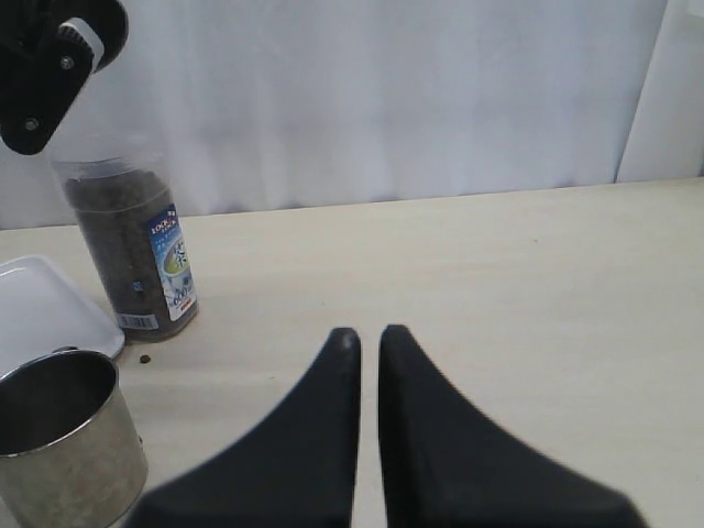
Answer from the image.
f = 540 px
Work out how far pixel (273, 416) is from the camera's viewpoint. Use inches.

3.1 in

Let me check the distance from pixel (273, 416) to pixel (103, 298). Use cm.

53.0 cm

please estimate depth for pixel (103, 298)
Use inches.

21.7 in

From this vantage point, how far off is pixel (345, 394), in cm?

8.6 cm

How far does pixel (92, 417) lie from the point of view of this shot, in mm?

293 mm

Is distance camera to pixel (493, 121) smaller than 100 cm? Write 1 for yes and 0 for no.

1

